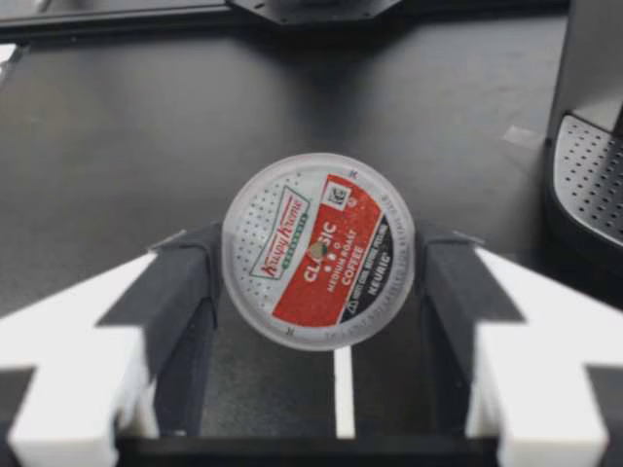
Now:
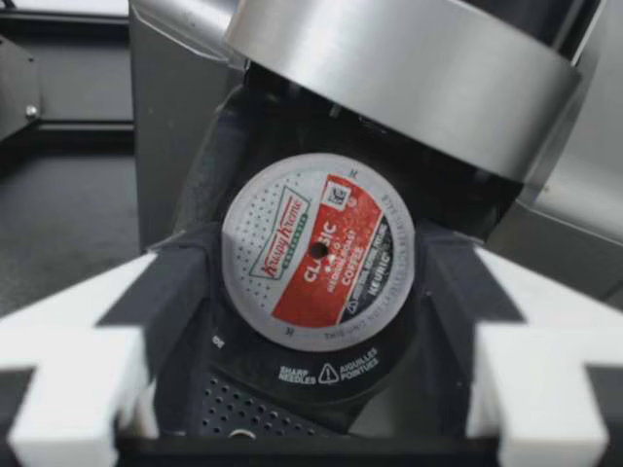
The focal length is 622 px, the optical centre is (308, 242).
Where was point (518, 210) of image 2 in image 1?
out of view
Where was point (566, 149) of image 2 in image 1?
out of view
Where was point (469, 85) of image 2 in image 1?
out of view
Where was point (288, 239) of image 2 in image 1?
moved
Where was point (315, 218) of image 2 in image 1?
moved
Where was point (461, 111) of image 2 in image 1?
out of view
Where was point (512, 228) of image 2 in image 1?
out of view
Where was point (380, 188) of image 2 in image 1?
moved
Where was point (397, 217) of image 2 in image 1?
moved
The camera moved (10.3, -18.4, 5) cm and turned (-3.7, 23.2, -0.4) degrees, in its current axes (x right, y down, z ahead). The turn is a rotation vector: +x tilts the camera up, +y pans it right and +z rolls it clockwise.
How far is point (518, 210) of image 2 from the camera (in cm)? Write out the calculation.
Match in image 1: out of view, so can't triangulate
Estimated depth ≈ 23.7 cm
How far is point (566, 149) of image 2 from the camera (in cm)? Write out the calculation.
Match in image 1: out of view, so can't triangulate
Estimated depth ≈ 22.8 cm
